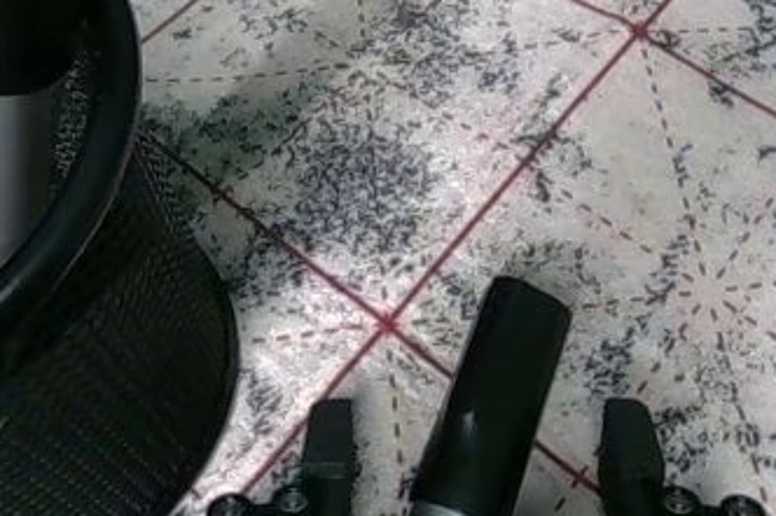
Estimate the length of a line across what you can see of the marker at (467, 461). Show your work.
Actual size ~ 1.8 cm
Edge pixels: (426, 448), (522, 480)
Size in pixels = sqrt((522 - 426)**2 + (480 - 448)**2) = 101 px
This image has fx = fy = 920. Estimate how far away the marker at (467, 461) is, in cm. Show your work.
Distance = focal length * actual size / size in pixels = 920 * 1.8 / 101 = 16.4 cm
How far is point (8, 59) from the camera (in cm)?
11.1
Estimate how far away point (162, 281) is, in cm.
14.3
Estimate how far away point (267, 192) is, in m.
0.21
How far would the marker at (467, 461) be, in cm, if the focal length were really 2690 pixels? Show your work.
Distance = focal length * actual size / size in pixels = 2690 * 1.8 / 101 = 47.9 cm
